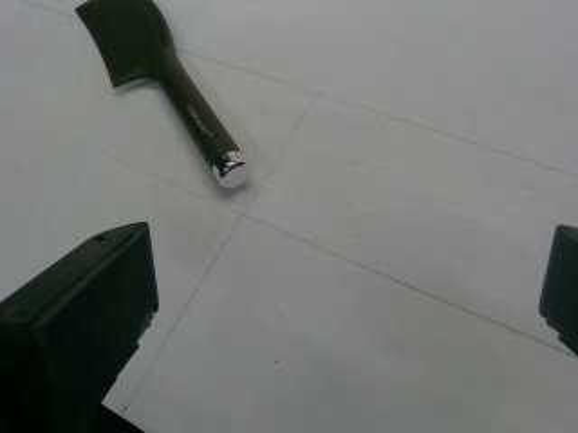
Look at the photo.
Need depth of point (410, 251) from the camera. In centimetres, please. 19.4 cm
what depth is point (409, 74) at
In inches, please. 9.6 in
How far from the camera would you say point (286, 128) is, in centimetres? 23.7 cm
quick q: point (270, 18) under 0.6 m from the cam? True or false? true
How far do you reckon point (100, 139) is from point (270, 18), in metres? 0.143 m
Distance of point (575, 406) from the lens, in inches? 6.2 in
